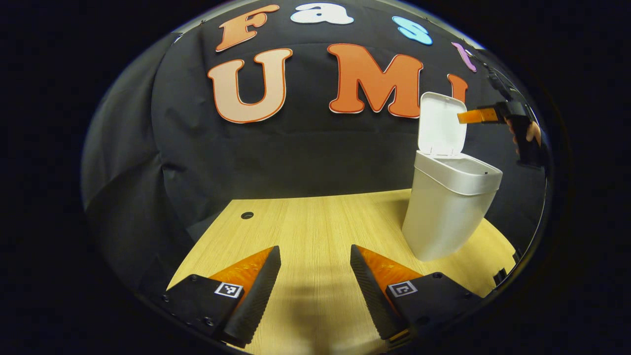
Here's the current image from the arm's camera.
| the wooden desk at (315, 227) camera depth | 491 millimeters |
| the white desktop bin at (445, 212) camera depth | 223 millimeters |
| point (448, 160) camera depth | 327 millimeters |
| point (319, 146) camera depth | 516 millimeters |
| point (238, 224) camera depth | 510 millimeters |
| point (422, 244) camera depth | 291 millimeters |
